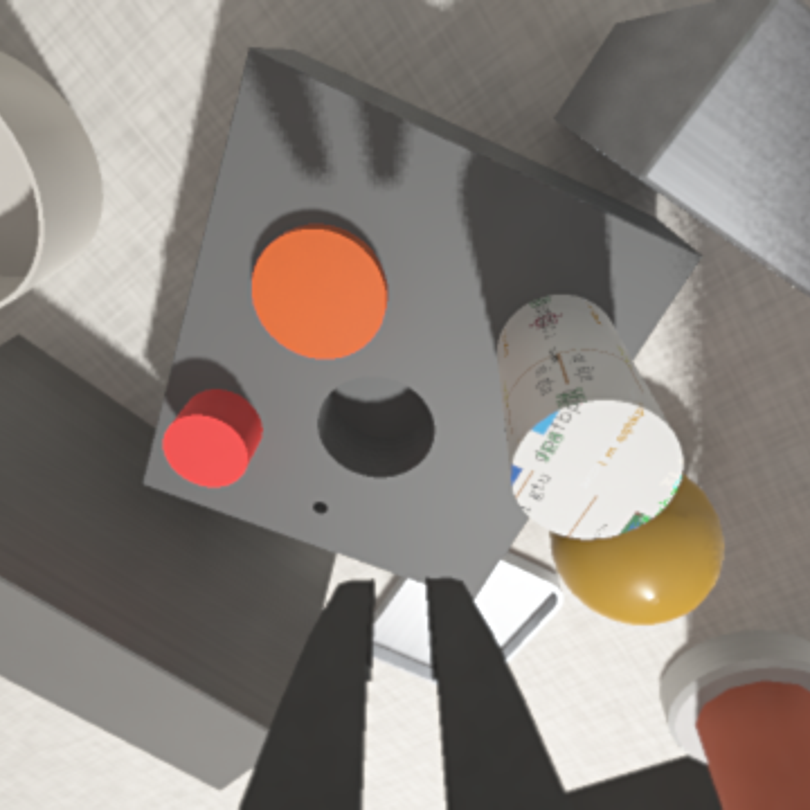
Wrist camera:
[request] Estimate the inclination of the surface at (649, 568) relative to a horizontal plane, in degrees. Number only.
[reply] 23
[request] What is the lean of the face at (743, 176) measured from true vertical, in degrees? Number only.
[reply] 90
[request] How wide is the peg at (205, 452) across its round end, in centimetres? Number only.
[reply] 2.8
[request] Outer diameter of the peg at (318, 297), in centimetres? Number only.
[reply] 4.1
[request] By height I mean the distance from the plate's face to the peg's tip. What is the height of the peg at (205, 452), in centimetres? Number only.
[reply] 1.8
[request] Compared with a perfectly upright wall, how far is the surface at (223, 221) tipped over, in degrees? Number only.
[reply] 90
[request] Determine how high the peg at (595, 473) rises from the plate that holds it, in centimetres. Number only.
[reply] 6.8
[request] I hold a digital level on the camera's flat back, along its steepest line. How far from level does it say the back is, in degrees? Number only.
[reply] 29
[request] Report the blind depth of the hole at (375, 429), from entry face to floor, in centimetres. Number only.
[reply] 2.8
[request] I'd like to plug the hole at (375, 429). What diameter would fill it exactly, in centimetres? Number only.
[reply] 4.1
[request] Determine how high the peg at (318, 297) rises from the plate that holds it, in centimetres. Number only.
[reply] 0.6
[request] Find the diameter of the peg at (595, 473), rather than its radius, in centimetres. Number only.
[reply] 3.8
